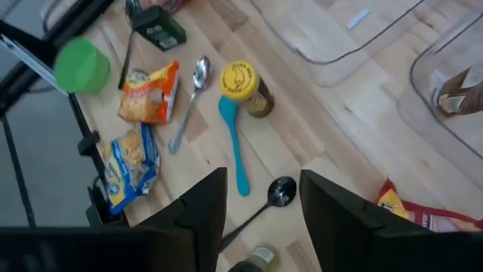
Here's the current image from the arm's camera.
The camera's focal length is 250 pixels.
Q: Which direction along the image's vertical axis must the gripper shift to point at the jar at [242, 84]? Reply in plain English.
A: For the fingers to point right at the jar at [242, 84], the wrist-cam view says move up.
Q: What is the fingertip distance to the teal spoon? Reply in plain English.
A: The teal spoon is located 29.8 cm from the end effector's fingertips.
Q: Looking at this photo, what's the depth of the jar at [242, 84]? Reply in plain English.
A: The camera is separated from the jar at [242, 84] by 29.8 cm.
Q: How far do I shift left or right to line up with the jar at [242, 84]? Reply in plain English.
A: The lateral offset of the jar at [242, 84] from the gripper fingertips is 1.0 cm to the left.
